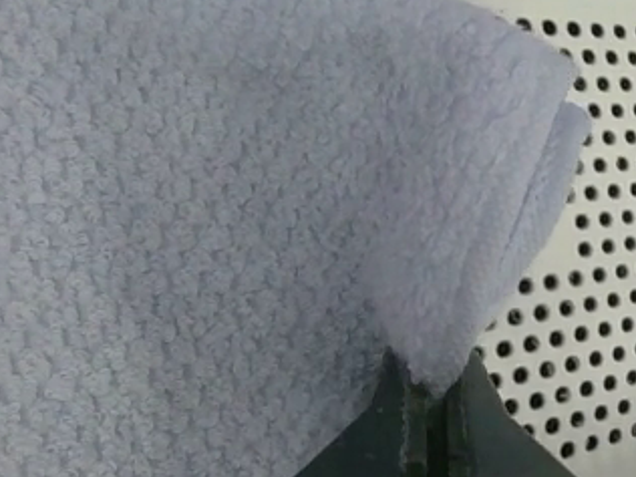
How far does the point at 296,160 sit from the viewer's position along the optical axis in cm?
15.8

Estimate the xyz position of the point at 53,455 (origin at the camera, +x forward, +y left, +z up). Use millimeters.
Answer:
(167, 52, -44)

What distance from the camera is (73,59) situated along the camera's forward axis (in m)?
0.16

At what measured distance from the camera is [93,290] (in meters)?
0.17

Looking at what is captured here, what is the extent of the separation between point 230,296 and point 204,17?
55 millimetres

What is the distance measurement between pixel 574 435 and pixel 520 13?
6.16 inches

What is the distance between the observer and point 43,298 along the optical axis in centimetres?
16.6

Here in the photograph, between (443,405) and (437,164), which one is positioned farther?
(437,164)

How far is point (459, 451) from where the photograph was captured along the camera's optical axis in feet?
0.30

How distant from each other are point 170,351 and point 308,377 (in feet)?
0.10

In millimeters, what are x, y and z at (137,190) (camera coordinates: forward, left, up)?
(164, 35, 9)

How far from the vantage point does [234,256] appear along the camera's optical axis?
0.534 ft

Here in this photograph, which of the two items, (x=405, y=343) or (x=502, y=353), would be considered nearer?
(x=405, y=343)

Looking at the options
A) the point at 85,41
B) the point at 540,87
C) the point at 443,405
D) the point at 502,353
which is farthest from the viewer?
the point at 502,353

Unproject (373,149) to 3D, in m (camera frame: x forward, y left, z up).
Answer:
(0.150, -0.011, 0.017)

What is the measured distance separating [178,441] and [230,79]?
2.92 inches

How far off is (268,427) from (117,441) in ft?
0.10

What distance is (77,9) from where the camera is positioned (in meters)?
0.16

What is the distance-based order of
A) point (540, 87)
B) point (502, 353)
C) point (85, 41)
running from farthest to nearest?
1. point (502, 353)
2. point (85, 41)
3. point (540, 87)

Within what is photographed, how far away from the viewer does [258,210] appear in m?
0.16

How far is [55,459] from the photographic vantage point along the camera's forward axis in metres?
0.17

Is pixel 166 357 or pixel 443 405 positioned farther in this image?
pixel 166 357
